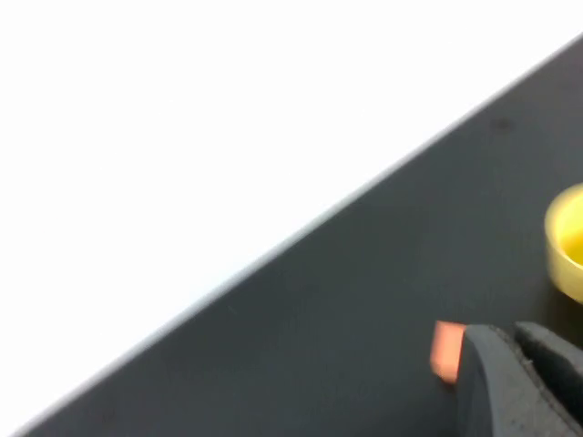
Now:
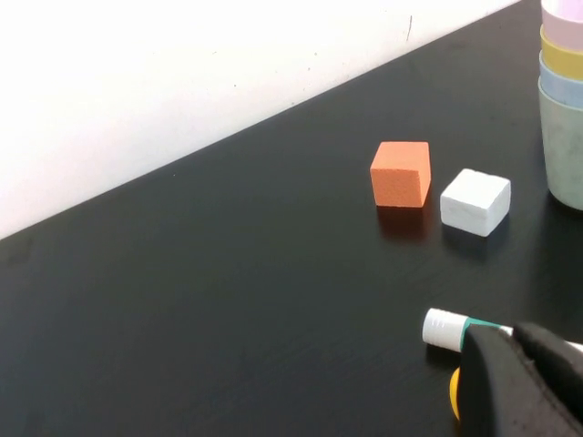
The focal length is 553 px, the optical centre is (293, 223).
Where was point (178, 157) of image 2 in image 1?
[233, 283]
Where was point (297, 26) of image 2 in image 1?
[337, 149]
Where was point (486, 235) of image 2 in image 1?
out of view
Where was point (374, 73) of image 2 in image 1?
[413, 166]
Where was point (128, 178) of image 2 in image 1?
[191, 312]
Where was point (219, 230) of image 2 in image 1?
[296, 403]
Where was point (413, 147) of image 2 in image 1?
hidden
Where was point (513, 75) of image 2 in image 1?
[559, 191]
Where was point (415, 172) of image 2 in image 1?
hidden
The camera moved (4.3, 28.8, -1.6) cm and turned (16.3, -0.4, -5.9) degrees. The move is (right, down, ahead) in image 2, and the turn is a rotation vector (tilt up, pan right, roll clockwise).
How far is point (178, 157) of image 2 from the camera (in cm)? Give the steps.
Match in image 1: (233, 283)
Lens distortion: small
With the camera's turn undone = (233, 283) rotated by (-16.3, 0.4, 5.9) degrees = (218, 444)
Disparity in y = 444 - 157 = 287 px
Pixels from centre = 444 - 223 = 221 px
Depth = (focal length × move down - pixels from centre × move ahead) / disparity = (553 × 28.8 - 221 × (-1.6)) / 287 = (15926.4 - (-353.6)) / 287 = 16280 / 287 = 56.7 cm
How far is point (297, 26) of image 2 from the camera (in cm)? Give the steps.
Match in image 1: (337, 149)
Lens distortion: small
With the camera's turn undone = (337, 149) rotated by (-16.3, 0.4, 5.9) degrees = (340, 312)
Disparity in y = 312 - 26 = 286 px
Pixels from centre = 312 - 223 = 89 px
Depth = (focal length × move down - pixels from centre × move ahead) / disparity = (553 × 28.8 - 89 × (-1.6)) / 286 = (15926.4 - (-142.4)) / 286 = 16068.8 / 286 = 56.2 cm
